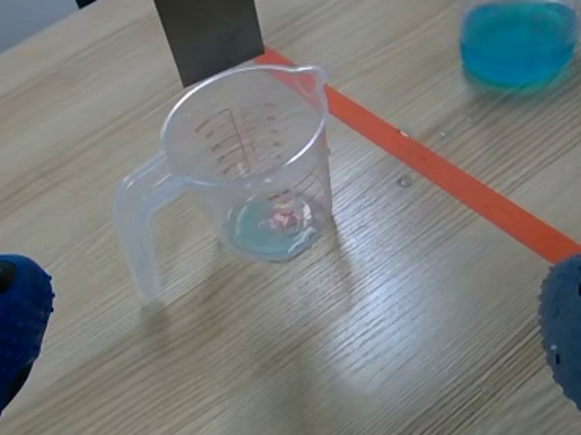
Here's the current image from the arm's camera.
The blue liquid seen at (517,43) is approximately 2.8 inches in width.
